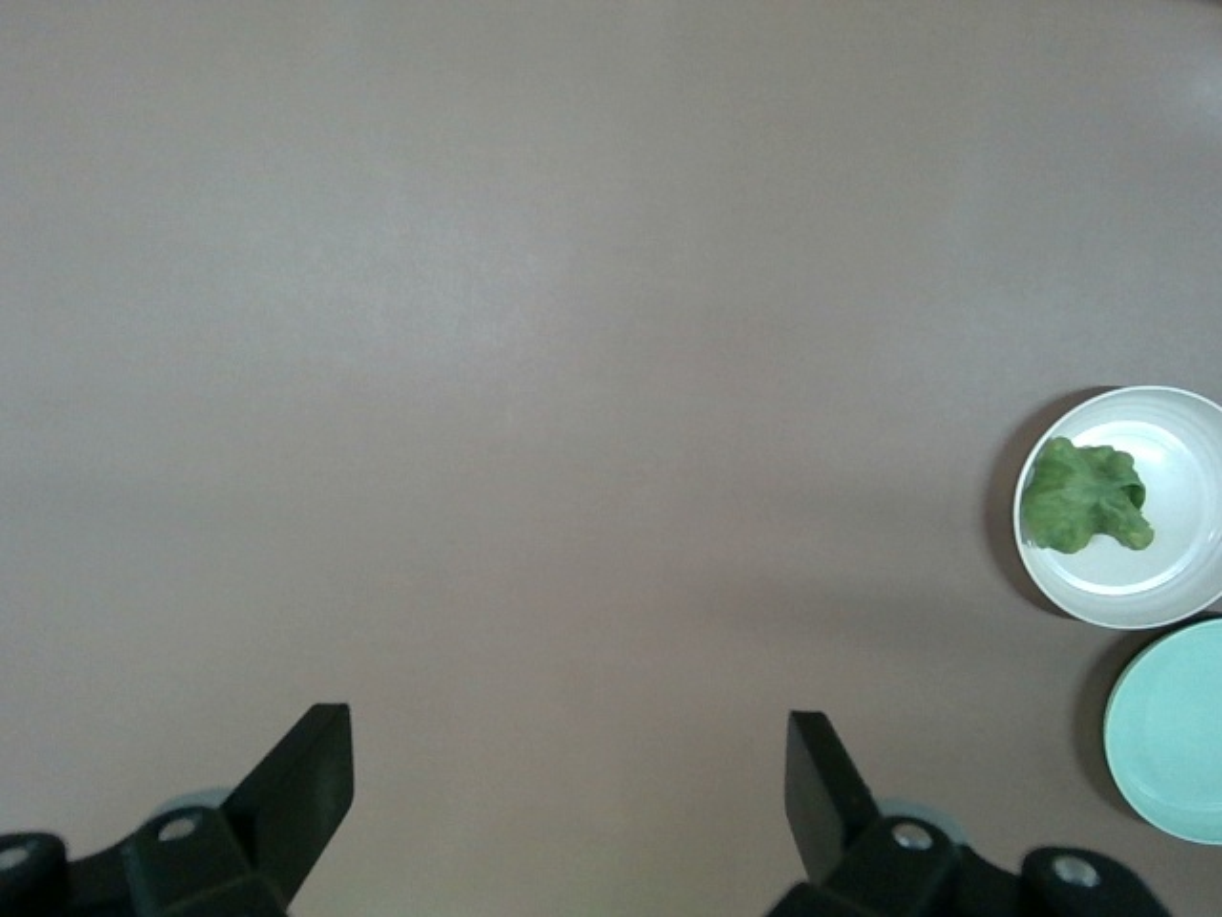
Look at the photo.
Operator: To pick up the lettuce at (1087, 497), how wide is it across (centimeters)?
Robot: ~9.4 centimeters
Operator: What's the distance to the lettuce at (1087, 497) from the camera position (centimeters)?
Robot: ~58.5 centimeters
